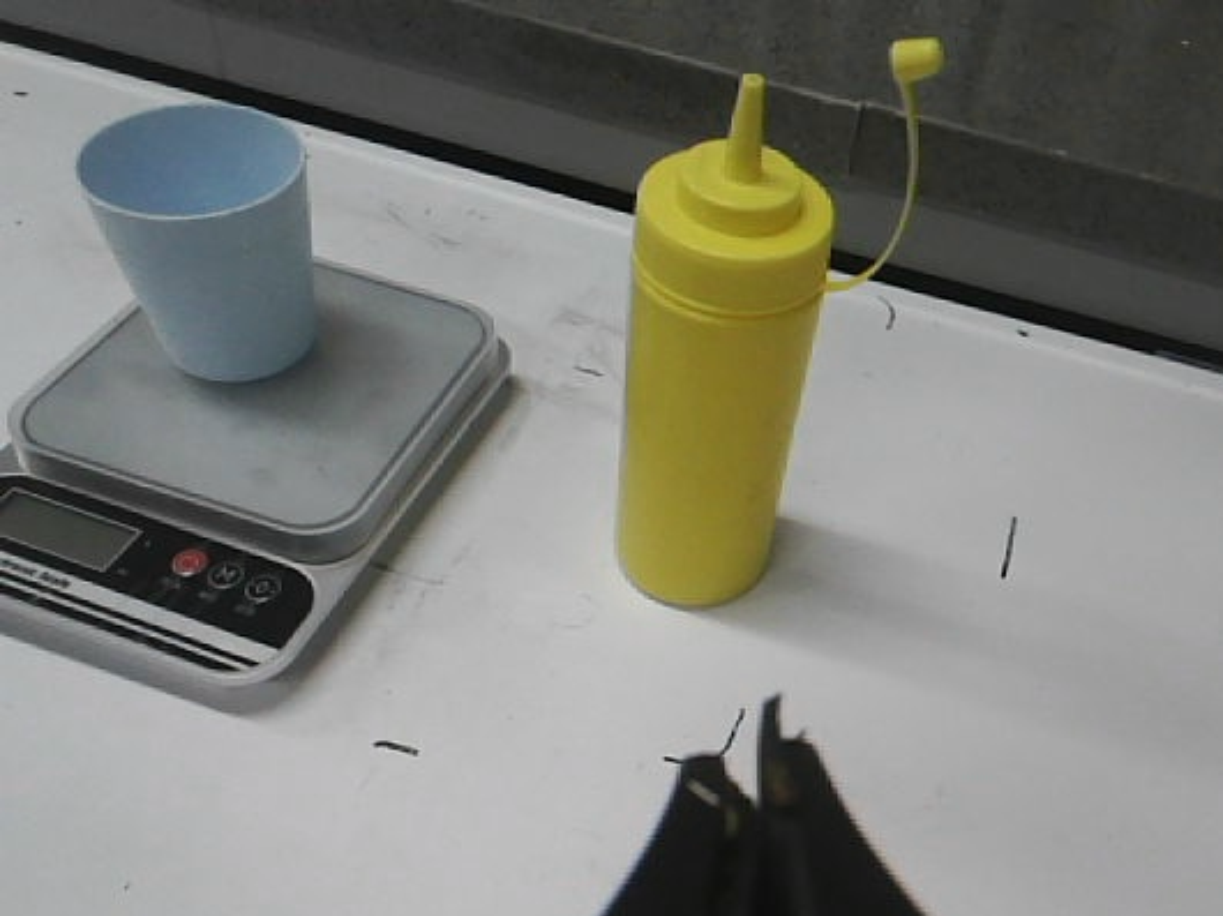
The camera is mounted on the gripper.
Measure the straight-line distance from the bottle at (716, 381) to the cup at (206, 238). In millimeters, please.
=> 182 mm
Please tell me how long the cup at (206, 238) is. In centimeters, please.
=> 10 cm
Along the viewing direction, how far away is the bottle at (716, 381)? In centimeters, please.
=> 36 cm
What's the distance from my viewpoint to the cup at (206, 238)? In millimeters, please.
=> 388 mm
